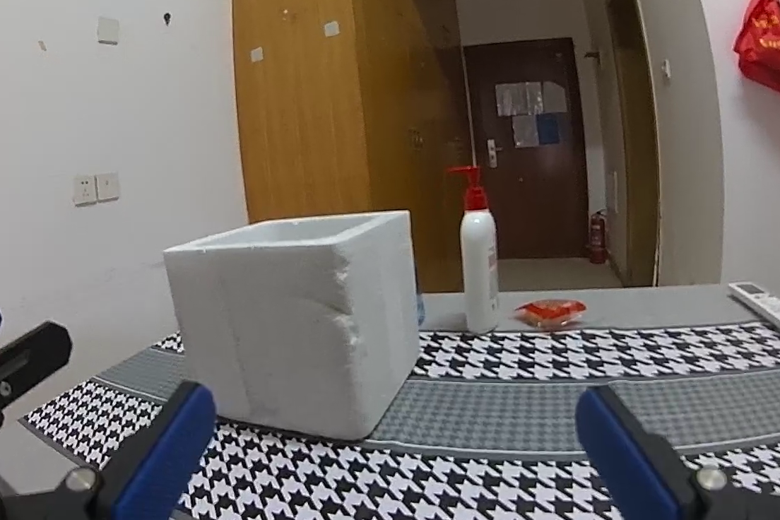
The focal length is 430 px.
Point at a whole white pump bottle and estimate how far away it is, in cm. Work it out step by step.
Position in the image: (477, 229)
Edge pixels: (469, 166), (487, 331)
Apparent span = sqrt((487 - 469)^2 + (331 - 166)^2) = 166 px
Physical span ≈ 19.7 cm
Distance = focal length * physical span / apparent span = 430 * 19.7 / 166 = 51.0 cm
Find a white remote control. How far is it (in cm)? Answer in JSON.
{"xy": [740, 289], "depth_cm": 46.6}
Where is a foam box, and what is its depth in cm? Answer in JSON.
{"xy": [297, 318], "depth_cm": 30.3}
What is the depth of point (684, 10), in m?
1.119
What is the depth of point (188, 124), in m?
1.435
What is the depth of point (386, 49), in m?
1.763
